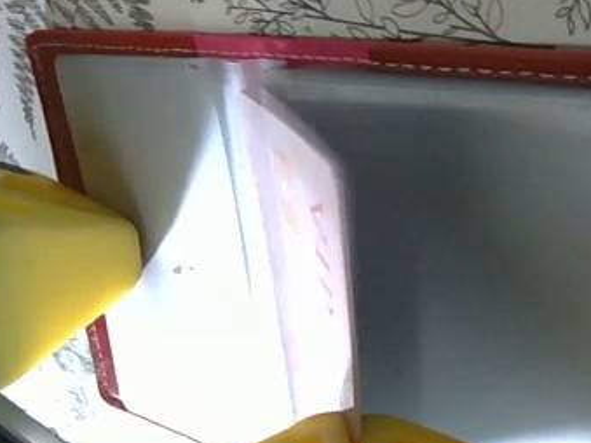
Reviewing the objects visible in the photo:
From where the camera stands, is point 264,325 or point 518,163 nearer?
point 518,163

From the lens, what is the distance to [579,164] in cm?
8.6

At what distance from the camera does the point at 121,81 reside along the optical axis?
0.486 feet

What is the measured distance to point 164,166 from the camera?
0.150 meters

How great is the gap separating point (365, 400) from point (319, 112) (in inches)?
2.23

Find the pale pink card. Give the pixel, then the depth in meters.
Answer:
(312, 278), 0.126 meters

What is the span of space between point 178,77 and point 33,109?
0.068 m

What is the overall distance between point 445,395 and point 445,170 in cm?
4.2

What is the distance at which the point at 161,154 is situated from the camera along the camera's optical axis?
14.9cm

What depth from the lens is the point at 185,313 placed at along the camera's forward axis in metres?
0.170

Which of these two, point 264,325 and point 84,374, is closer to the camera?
point 264,325

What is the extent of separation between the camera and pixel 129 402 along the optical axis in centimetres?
21.4

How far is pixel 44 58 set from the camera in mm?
163

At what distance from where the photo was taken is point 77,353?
0.769 feet

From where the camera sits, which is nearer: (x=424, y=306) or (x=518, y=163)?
(x=518, y=163)

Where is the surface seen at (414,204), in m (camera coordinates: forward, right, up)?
(0.106, 0.019, 0.003)

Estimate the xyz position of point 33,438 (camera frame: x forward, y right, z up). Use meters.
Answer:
(0.309, -0.113, -0.094)
